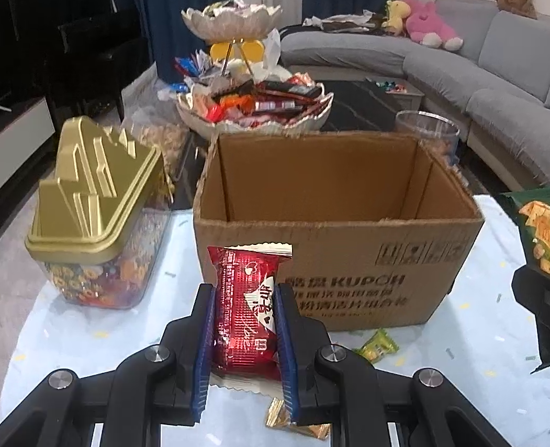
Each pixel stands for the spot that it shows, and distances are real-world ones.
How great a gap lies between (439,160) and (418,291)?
135 millimetres

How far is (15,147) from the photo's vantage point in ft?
3.493

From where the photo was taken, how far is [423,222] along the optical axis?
220 millimetres

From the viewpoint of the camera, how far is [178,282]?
14.56 inches

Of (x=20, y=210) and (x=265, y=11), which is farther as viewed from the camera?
(x=20, y=210)

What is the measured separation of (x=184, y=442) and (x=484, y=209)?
1.785ft

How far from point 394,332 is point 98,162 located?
36.9cm

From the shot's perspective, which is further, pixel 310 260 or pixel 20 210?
pixel 20 210

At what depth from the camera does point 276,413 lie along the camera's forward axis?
0.812 feet

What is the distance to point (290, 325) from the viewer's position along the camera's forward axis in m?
0.095

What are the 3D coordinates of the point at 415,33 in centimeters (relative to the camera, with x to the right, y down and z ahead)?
(107.1, -136.5, 190.3)

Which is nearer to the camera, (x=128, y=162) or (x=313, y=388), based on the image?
(x=313, y=388)

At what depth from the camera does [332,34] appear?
1.785m

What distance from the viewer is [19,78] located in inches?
46.22

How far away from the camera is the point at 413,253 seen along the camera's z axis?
0.787 feet

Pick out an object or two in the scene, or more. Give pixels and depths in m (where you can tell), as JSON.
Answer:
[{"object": "gold-lidded clear candy jar", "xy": [97, 216]}, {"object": "small red snack packet", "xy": [247, 316], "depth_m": 0.107}, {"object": "open cardboard box", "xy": [332, 269], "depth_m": 0.250}, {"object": "tiered snack bowl", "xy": [254, 101], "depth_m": 0.509}]

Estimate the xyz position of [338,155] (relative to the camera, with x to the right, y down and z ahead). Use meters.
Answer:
(0.071, -0.075, 0.346)

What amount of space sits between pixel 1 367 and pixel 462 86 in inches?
79.61
